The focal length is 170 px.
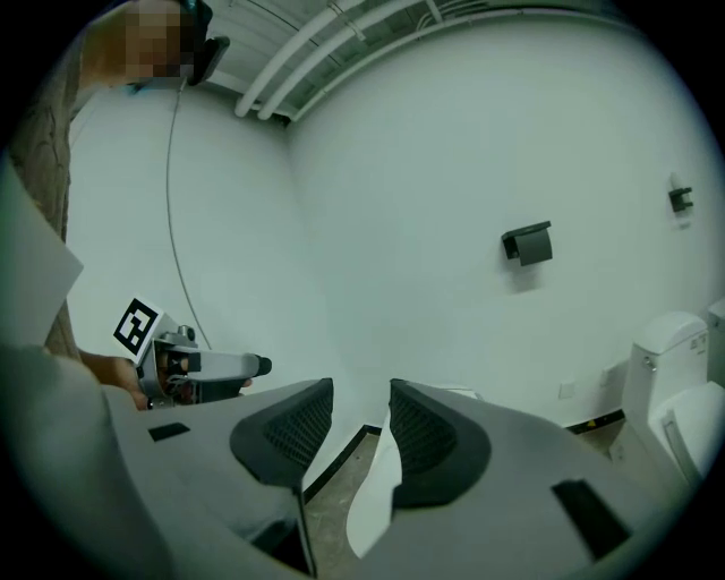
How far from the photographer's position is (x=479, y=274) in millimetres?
619

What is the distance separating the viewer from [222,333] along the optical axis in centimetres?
60.6

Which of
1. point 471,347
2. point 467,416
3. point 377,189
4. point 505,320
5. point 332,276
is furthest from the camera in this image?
point 332,276

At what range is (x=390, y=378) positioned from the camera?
909 millimetres

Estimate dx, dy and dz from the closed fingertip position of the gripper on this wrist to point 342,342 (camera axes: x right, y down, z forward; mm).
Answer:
(-122, 268, 953)

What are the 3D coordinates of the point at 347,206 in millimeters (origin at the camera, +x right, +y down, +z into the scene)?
(-89, -484, 907)

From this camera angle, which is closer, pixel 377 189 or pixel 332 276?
pixel 377 189

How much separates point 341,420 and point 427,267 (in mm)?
1067

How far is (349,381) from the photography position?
42.48 inches

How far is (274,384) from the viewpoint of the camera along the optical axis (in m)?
0.725

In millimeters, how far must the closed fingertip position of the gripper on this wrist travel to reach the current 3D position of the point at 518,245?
670

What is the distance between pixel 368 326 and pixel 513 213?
0.867m

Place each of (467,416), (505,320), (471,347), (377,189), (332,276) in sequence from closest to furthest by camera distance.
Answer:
(467,416) → (505,320) → (471,347) → (377,189) → (332,276)

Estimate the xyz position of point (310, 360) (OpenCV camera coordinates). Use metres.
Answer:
(-0.299, 0.395, 0.925)

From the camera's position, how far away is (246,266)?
760mm

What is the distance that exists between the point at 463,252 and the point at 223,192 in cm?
124.0

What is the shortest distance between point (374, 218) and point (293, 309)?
26.10 inches

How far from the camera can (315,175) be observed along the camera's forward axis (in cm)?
100.2

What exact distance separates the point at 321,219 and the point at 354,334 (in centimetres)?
74.9

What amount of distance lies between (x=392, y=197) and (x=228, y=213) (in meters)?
0.853

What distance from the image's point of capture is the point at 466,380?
0.690 meters

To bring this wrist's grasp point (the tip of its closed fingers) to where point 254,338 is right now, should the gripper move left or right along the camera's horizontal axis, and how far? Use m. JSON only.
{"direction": "left", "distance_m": 0.505}

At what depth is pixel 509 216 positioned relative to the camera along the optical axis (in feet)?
1.705

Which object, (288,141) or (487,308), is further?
(288,141)

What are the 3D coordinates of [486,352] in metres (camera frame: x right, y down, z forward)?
(0.541, 0.266, 0.633)

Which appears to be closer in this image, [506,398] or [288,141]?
[506,398]

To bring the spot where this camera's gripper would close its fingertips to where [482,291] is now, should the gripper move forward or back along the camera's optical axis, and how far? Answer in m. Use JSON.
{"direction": "forward", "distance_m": 0.516}
